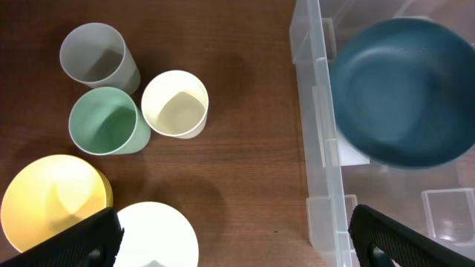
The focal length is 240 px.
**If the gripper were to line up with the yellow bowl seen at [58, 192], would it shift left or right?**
Left

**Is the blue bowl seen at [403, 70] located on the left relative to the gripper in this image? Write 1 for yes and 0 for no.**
0

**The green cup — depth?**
33.4 cm

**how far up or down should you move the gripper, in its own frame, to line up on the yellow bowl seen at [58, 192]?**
Down by 14.3 cm

